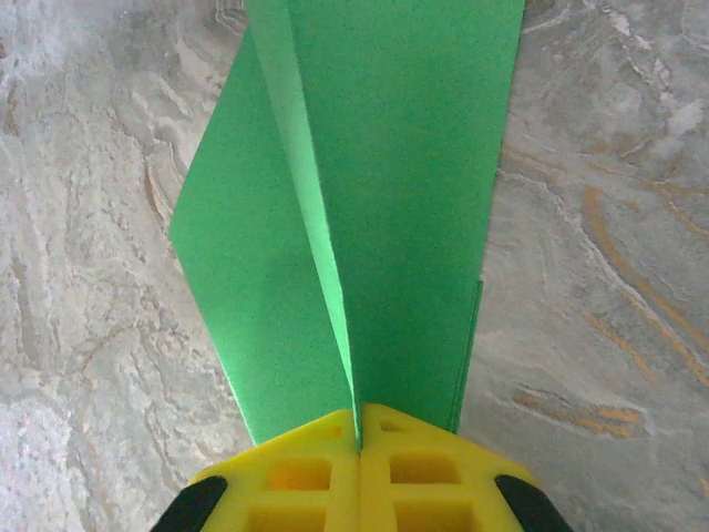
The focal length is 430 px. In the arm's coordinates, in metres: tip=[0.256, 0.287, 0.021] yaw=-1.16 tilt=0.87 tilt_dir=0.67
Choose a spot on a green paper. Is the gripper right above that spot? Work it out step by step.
Green paper: pixel (334, 210)
Spot straight below the gripper: (367, 430)
Gap right in the image ≈ -0.007 m
Gap up in the image ≈ 0.057 m
Image right, in the arm's axes = (cos(yaw), sin(yaw)) = (cos(-1.16), sin(-1.16)) = (0.399, -0.917)
Image up, in the arm's axes = (-sin(yaw), cos(yaw)) = (0.917, 0.399)
Move = gap right × image right + gap up × image up = -0.007 × (0.399, -0.917) + 0.057 × (0.917, 0.399) = (0.049, 0.029) m
Goal = tip + move = (0.256, 0.287) + (0.049, 0.029) = (0.305, 0.316) m
Length of the move = √(0.049² + 0.029²) = 0.057 m
Lined up (within 0.02 m)? 0.057 ≥ 0.02, so no
